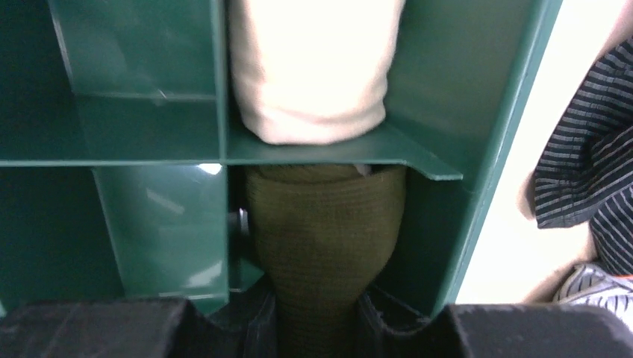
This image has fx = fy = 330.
point (540,140) distance from viewpoint (meters): 0.18
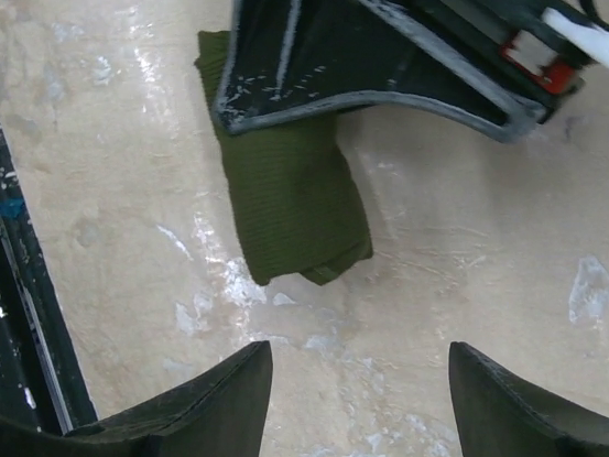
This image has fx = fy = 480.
point (311,116) distance from viewpoint (meters): 0.16
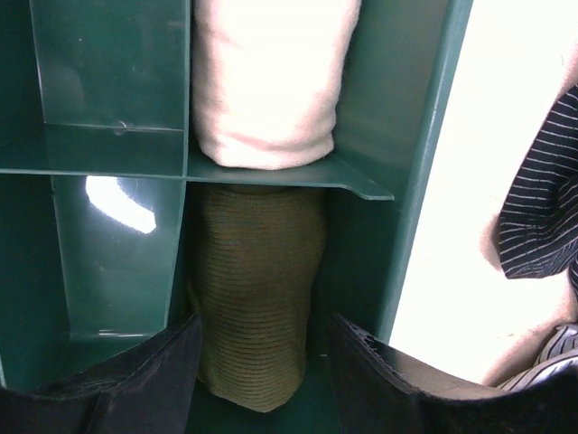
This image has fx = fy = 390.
point (299,325) distance from viewpoint (meters): 0.16
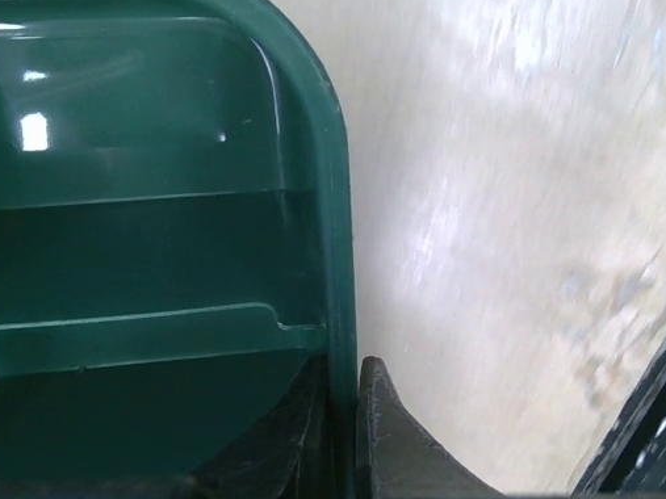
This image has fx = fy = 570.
point (330,152) distance from viewpoint (meters): 0.10
